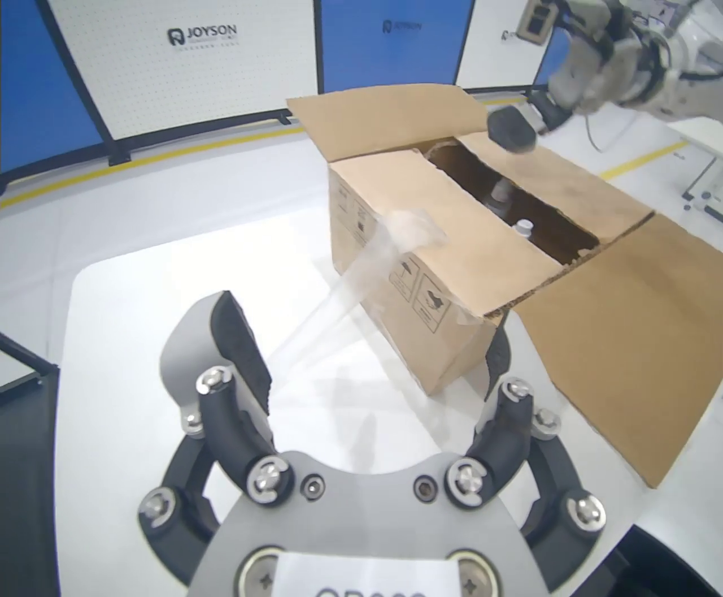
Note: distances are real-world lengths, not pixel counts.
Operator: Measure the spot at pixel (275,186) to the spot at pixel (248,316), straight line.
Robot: 1489 mm
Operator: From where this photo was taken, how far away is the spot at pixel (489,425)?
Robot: 75 mm
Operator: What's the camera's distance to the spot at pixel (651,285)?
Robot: 201 mm
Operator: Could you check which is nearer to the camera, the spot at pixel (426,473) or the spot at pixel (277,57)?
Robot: the spot at pixel (426,473)
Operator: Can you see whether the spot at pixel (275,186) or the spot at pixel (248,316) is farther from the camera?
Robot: the spot at pixel (275,186)
